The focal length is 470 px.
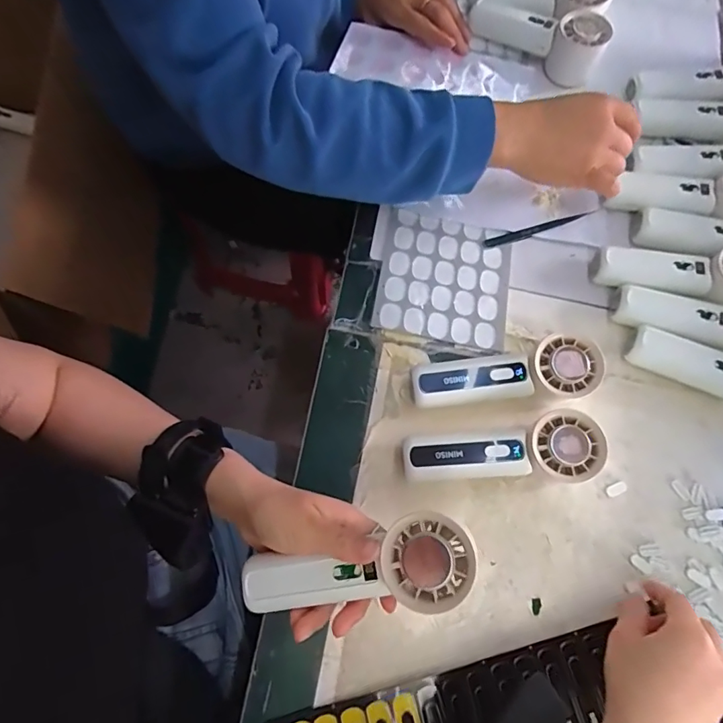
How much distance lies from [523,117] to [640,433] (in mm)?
303

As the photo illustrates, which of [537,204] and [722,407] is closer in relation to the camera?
[722,407]

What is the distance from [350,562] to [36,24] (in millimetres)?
1271

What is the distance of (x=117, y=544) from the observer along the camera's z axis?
35.4 centimetres

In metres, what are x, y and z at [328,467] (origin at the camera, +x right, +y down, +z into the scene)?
(-0.028, 0.091, 0.405)

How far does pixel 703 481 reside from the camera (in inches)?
16.65

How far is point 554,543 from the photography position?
397 mm

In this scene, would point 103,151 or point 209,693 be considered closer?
point 209,693

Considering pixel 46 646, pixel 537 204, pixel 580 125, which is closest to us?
pixel 46 646

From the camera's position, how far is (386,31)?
0.58 m

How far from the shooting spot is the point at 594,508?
409 millimetres

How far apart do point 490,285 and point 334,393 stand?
0.19 metres

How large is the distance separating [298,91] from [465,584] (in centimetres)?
37.1

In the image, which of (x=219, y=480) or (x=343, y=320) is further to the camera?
(x=343, y=320)

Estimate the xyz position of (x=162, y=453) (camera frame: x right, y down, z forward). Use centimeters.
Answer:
(-15.2, 7.0, 36.1)

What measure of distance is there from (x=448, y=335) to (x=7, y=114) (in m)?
1.21

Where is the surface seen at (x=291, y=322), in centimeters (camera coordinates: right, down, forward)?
(-17.6, -9.8, 119.6)

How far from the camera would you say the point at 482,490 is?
40.3cm

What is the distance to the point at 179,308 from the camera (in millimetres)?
1300

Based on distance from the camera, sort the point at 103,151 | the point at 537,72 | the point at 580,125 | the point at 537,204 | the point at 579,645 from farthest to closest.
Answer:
the point at 103,151
the point at 537,72
the point at 537,204
the point at 580,125
the point at 579,645

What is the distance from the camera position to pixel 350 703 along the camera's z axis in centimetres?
35.0

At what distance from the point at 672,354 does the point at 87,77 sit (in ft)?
2.82

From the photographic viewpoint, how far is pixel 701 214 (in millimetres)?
492
